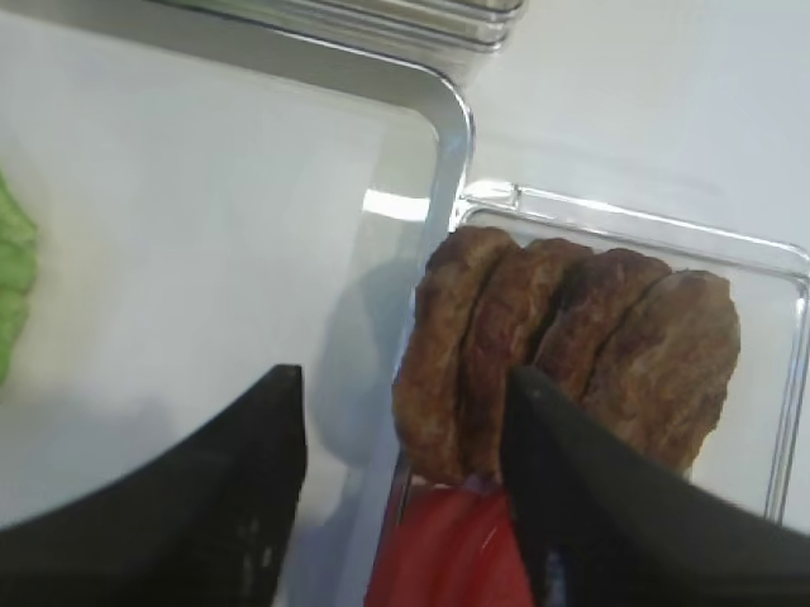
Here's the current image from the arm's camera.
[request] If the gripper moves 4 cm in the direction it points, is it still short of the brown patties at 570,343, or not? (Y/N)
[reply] Y.
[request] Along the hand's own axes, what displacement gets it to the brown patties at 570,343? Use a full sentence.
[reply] Using the gripper's own axes, the move from the fingertips to the brown patties at 570,343 is 2.1 in right, 0.8 in down and 2.8 in forward.
